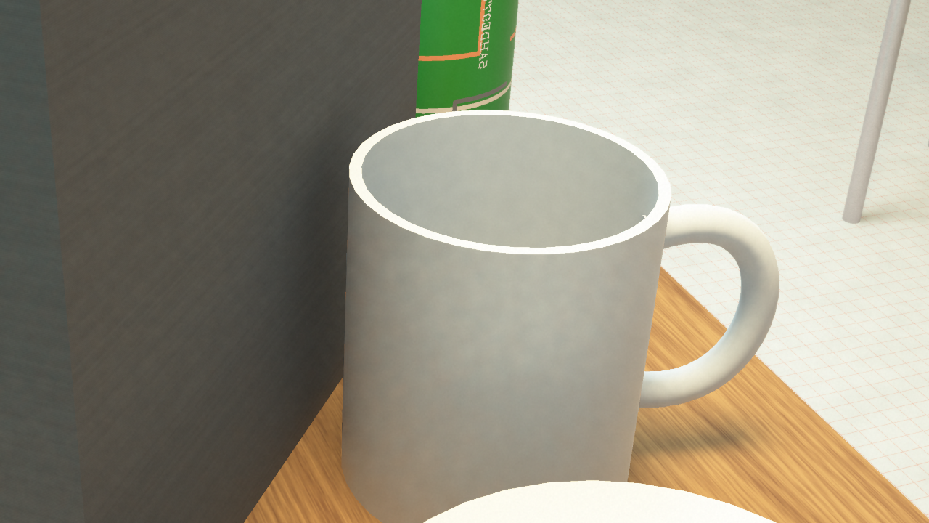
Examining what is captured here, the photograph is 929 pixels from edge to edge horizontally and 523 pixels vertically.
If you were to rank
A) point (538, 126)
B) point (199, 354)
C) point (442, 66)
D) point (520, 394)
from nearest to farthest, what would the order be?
point (199, 354) → point (520, 394) → point (538, 126) → point (442, 66)

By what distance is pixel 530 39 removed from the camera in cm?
282.9

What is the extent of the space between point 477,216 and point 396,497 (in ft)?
0.271

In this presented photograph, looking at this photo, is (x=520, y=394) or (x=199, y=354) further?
(x=520, y=394)

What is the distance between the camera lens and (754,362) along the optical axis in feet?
1.430

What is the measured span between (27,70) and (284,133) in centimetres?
10.9

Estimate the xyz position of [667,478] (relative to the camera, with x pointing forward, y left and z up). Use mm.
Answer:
(383, -55, -59)

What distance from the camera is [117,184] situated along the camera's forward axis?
25.3 cm

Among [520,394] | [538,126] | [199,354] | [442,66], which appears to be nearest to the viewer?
[199,354]

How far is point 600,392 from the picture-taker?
336mm

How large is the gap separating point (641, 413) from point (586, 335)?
91 mm

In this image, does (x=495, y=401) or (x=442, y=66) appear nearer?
(x=495, y=401)

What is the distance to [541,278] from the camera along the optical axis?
0.312m

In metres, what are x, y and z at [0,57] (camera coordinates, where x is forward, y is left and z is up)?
(0.224, 0.074, 0.033)

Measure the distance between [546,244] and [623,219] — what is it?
0.096ft

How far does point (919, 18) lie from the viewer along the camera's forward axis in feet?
10.181

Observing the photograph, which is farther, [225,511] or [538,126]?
[538,126]

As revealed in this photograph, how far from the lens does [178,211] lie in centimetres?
28.1

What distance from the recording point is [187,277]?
29.2 cm

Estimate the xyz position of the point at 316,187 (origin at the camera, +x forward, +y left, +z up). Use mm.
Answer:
(359, 38, 19)

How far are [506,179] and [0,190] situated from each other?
0.172 meters

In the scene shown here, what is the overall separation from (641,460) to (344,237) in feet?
0.337

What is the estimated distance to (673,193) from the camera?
2262 mm
